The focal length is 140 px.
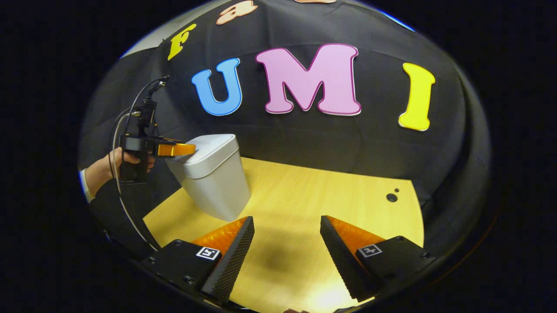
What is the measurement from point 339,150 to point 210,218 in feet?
2.00

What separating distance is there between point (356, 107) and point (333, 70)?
0.16 metres

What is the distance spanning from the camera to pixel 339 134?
19.01 inches

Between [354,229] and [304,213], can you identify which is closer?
[354,229]

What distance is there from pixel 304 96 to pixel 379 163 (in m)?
0.43

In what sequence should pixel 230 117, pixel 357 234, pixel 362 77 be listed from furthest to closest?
pixel 230 117, pixel 362 77, pixel 357 234

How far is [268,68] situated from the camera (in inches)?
16.07

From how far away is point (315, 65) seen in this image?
0.34m

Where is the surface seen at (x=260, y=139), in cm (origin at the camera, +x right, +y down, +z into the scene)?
(-9.5, -11.5, 66.5)

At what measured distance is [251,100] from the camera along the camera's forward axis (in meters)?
0.53

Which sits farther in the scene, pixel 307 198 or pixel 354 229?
pixel 307 198

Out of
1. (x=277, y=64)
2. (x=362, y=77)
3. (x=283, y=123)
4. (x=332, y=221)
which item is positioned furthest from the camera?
(x=283, y=123)

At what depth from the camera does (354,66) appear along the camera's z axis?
0.29 meters

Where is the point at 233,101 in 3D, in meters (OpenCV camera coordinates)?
(-0.216, -0.308, 0.562)

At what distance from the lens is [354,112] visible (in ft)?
1.31

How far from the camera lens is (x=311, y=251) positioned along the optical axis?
314 millimetres

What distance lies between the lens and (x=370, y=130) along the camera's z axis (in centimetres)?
41.4

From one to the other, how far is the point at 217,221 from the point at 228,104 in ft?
1.91

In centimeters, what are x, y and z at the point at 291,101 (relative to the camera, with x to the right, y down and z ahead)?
(4.2, -24.4, 47.2)

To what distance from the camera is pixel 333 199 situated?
1.600ft

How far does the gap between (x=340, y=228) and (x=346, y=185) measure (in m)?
0.49

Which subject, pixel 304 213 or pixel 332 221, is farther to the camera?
pixel 304 213

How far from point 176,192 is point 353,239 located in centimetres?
84.8
